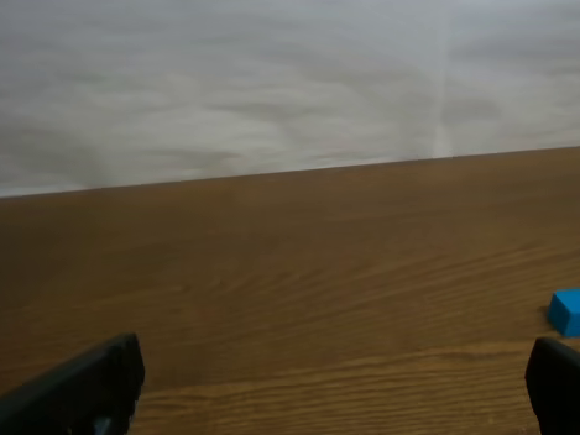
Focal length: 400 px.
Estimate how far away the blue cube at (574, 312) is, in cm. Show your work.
True span ≈ 3.8 cm
Opposite edges: (574, 289), (574, 336)
Apparent span = 336 - 289 = 47 px
Distance = focal length · true span / apparent span = 400 · 3.8 / 47 = 32.3 cm
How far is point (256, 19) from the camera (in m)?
0.532
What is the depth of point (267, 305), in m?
0.373
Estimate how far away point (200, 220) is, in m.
0.518
